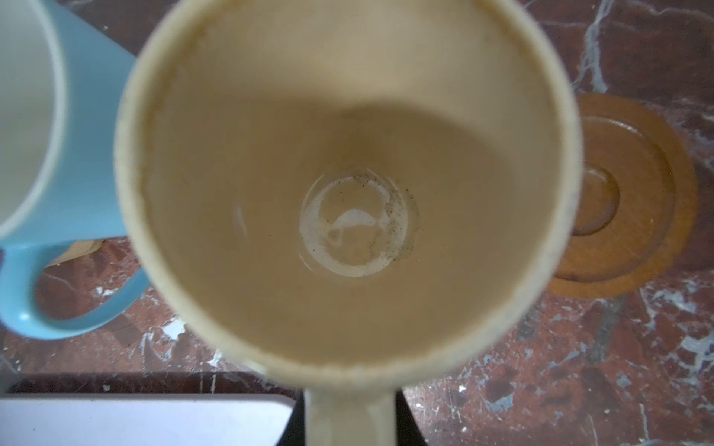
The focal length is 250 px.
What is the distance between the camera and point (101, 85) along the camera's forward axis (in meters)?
0.08

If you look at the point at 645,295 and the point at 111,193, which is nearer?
the point at 111,193

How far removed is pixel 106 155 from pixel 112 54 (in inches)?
1.43

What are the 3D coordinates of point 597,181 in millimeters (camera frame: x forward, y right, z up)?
(146, 145, 23)

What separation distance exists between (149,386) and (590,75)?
0.36 meters

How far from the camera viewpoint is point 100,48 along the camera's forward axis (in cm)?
8.5

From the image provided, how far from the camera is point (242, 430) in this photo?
0.18 meters

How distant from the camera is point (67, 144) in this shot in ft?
0.24

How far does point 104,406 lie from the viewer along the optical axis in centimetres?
19.7

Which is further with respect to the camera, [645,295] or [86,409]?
[86,409]

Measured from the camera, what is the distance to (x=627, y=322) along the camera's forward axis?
0.15 meters

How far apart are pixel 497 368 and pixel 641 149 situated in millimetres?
144

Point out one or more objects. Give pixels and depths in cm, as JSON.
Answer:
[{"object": "amber disc", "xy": [626, 200], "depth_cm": 14.3}]

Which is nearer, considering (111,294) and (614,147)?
(614,147)

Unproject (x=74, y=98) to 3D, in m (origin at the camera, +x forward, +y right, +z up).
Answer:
(0.073, -0.079, 0.034)

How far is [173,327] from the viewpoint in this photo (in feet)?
0.63

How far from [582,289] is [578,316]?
22 mm

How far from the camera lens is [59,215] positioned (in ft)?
0.26
